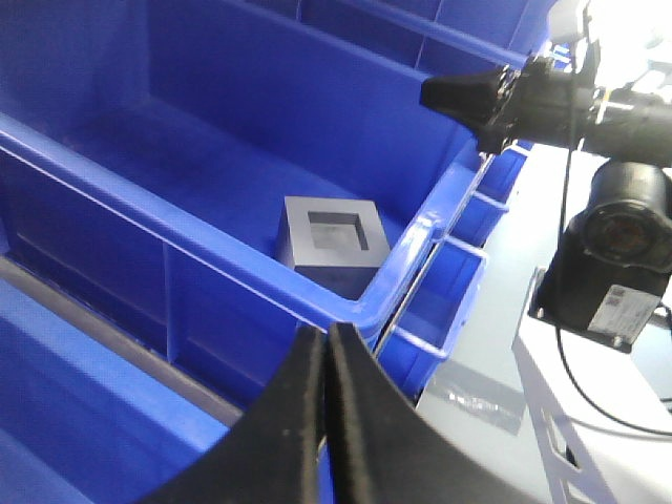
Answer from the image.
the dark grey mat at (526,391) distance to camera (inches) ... not in this picture
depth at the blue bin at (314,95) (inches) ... 23.6
